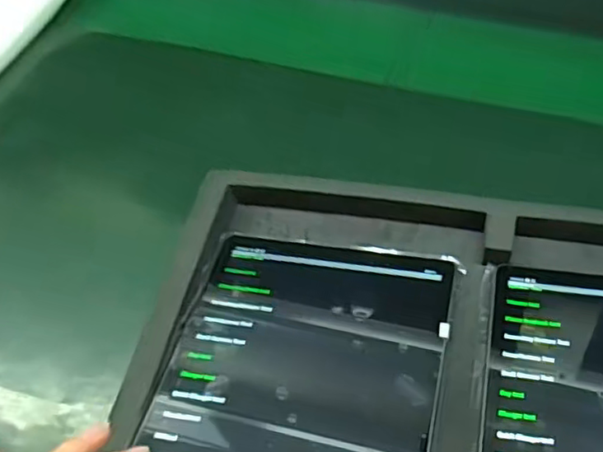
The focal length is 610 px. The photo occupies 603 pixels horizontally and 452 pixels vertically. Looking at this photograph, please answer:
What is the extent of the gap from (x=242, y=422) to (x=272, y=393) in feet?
0.078

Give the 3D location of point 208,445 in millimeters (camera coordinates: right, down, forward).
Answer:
(-50, 127, 354)

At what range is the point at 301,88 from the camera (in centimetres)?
65.4

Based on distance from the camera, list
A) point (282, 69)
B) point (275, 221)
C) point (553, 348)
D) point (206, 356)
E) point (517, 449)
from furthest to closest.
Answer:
point (282, 69) > point (275, 221) > point (206, 356) > point (553, 348) > point (517, 449)

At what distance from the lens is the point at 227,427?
358 millimetres

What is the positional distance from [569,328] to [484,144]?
31.1cm

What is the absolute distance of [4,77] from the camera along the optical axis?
0.617 meters

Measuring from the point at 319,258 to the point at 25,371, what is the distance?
21.1 centimetres

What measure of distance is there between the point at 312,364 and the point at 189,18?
0.447 metres

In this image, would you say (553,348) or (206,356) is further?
(206,356)

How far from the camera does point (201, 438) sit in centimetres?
35.9

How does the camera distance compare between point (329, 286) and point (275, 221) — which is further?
point (275, 221)

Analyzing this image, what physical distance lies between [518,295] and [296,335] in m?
0.149

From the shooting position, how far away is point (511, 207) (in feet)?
1.358

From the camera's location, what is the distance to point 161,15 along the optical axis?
0.686 m

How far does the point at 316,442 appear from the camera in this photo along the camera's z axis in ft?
1.121

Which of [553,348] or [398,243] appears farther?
[398,243]

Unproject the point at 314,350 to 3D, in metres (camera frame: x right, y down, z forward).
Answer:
(0.010, 0.079, 0.382)

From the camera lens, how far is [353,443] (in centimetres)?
33.7

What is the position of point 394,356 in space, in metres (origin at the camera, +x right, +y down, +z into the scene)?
(0.059, 0.082, 0.368)

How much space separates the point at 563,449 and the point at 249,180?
287mm

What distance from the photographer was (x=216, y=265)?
44.0cm

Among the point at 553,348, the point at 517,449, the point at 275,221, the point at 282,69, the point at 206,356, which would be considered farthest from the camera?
the point at 282,69
